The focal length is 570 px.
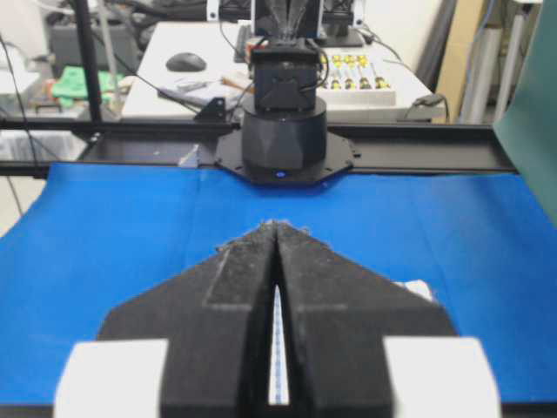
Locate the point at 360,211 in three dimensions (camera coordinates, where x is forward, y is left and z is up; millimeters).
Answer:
(735, -111, 8)

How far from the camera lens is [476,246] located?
0.68m

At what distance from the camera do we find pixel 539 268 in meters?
0.64

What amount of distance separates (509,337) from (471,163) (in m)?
0.40

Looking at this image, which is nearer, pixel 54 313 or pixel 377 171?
pixel 54 313

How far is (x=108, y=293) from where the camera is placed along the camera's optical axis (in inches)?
22.33

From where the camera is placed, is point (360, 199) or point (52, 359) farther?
point (360, 199)

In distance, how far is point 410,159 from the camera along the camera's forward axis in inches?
34.73

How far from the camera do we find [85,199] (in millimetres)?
719

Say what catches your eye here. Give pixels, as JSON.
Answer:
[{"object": "cluttered desk", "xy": [218, 61]}]

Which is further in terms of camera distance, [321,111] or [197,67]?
[197,67]

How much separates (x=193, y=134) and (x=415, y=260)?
0.44 meters

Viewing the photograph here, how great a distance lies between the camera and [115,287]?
0.57 metres

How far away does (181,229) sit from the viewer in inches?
26.48

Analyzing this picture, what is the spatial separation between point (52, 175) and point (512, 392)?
61.6 cm

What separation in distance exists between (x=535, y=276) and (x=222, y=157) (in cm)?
44.5

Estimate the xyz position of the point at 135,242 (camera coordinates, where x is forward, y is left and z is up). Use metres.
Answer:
(0.644, 0.159, -0.029)

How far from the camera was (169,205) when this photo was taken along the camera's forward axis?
718 millimetres
